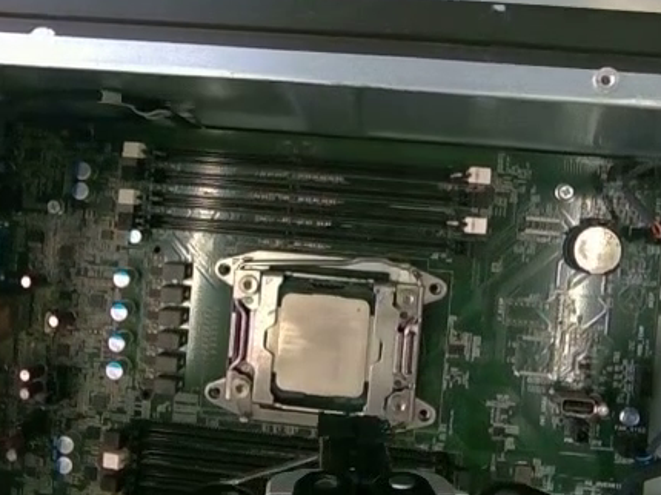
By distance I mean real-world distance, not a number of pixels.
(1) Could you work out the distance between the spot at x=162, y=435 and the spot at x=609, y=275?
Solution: 21.3 centimeters
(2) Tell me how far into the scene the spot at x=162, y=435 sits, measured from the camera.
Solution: 28.1 centimeters
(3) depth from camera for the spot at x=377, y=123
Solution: 23.2 centimeters
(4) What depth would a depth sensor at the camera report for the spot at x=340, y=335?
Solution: 26.9 centimeters
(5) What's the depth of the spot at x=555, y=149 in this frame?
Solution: 26.0 centimeters
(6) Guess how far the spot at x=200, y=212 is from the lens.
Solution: 27.7 centimeters
